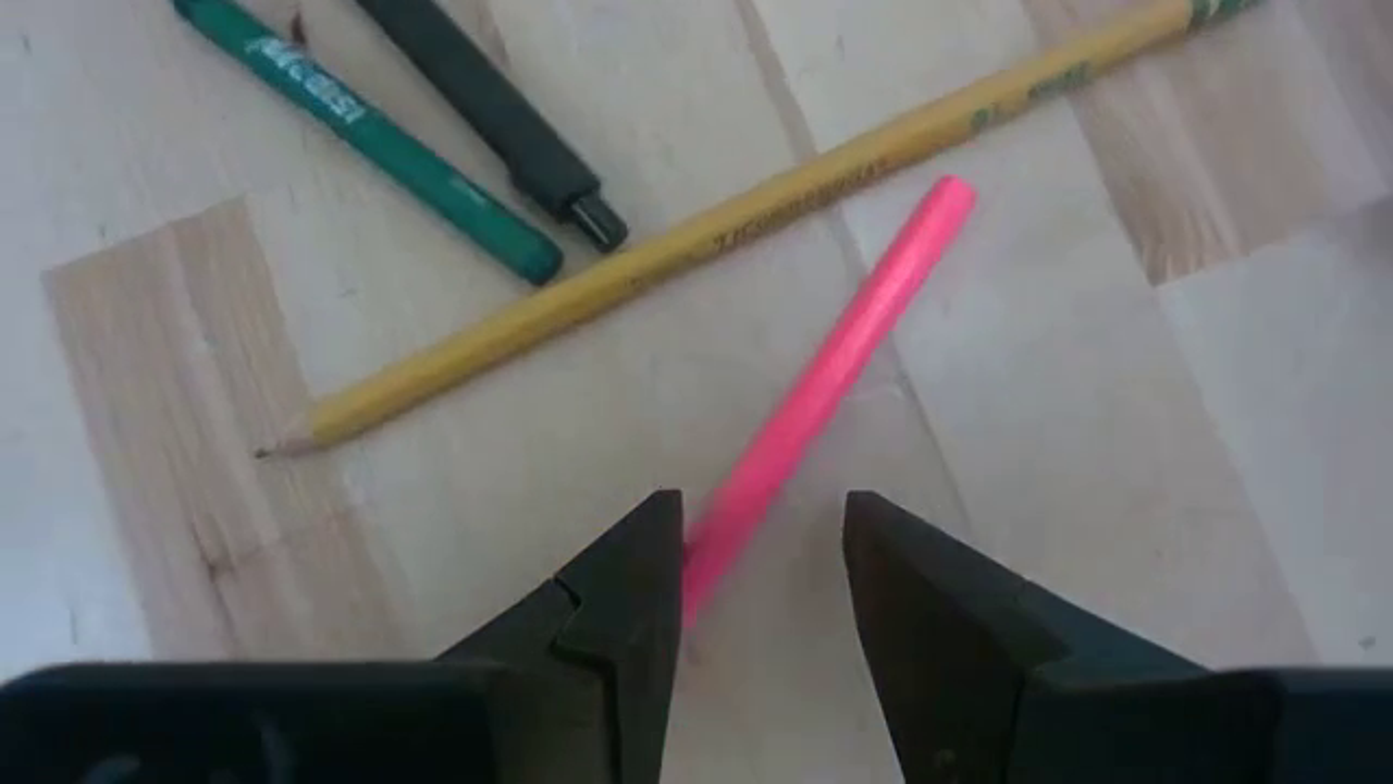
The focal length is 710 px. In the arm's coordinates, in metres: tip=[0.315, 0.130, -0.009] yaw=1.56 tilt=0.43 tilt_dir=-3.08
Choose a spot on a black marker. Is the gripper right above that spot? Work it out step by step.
Black marker: pixel (488, 120)
Spot straight below the gripper: (765, 515)
Offset right in the image ~ -0.046 m
Offset up in the image ~ 0.064 m
Image right, in the arm's axes = (cos(yaw), sin(yaw)) = (cos(1.56), sin(1.56)) = (0.011, 1.000)
Image up, in the arm's axes = (-sin(yaw), cos(yaw)) = (-1.000, 0.011)
Move = offset right * image right + offset up * image up = -0.046 * (0.011, 1.000) + 0.064 * (-1.000, 0.011) = (-0.065, -0.045) m
Target = tip + move = (0.315, 0.130) + (-0.065, -0.045) = (0.250, 0.085) m
Length of the move = sqrt((-0.065)**2 + (-0.045)**2) = 0.079 m
Lined up (within 0.02 m)? 0.079 >= 0.02, so no
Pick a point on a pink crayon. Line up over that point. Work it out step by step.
Pink crayon: pixel (839, 393)
Spot straight below the gripper: (765, 515)
Offset right in the image ~ 0.012 m
Offset up in the image ~ 0.019 m
Image right, in the arm's axes = (cos(yaw), sin(yaw)) = (cos(1.56), sin(1.56)) = (0.011, 1.000)
Image up, in the arm's axes = (-sin(yaw), cos(yaw)) = (-1.000, 0.011)
Move = offset right * image right + offset up * image up = 0.012 * (0.011, 1.000) + 0.019 * (-1.000, 0.011) = (-0.019, 0.012) m
Target = tip + move = (0.315, 0.130) + (-0.019, 0.012) = (0.296, 0.142) m
Length of the move = sqrt((-0.019)**2 + 0.012**2) = 0.022 m
Lined up to begin with (within 0.02 m)? 0.022 >= 0.02, so no
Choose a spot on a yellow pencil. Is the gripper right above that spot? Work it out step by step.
Yellow pencil: pixel (719, 229)
Spot straight below the gripper: (765, 515)
Offset right in the image ~ -0.007 m
Offset up in the image ~ 0.046 m
Image right, in the arm's axes = (cos(yaw), sin(yaw)) = (cos(1.56), sin(1.56)) = (0.011, 1.000)
Image up, in the arm's axes = (-sin(yaw), cos(yaw)) = (-1.000, 0.011)
Move = offset right * image right + offset up * image up = -0.007 * (0.011, 1.000) + 0.046 * (-1.000, 0.011) = (-0.046, -0.006) m
Target = tip + move = (0.315, 0.130) + (-0.046, -0.006) = (0.269, 0.124) m
Length of the move = sqrt((-0.046)**2 + (-0.006)**2) = 0.046 m
Lined up (within 0.02 m)? 0.046 >= 0.02, so no
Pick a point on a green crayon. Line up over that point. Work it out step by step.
Green crayon: pixel (360, 133)
Spot straight below the gripper: (765, 515)
Offset right in the image ~ -0.067 m
Offset up in the image ~ 0.061 m
Image right, in the arm's axes = (cos(yaw), sin(yaw)) = (cos(1.56), sin(1.56)) = (0.011, 1.000)
Image up, in the arm's axes = (-sin(yaw), cos(yaw)) = (-1.000, 0.011)
Move = offset right * image right + offset up * image up = -0.067 * (0.011, 1.000) + 0.061 * (-1.000, 0.011) = (-0.062, -0.066) m
Target = tip + move = (0.315, 0.130) + (-0.062, -0.066) = (0.253, 0.064) m
Length of the move = sqrt((-0.062)**2 + (-0.066)**2) = 0.091 m
Lined up to begin with (within 0.02 m)? 0.091 >= 0.02, so no
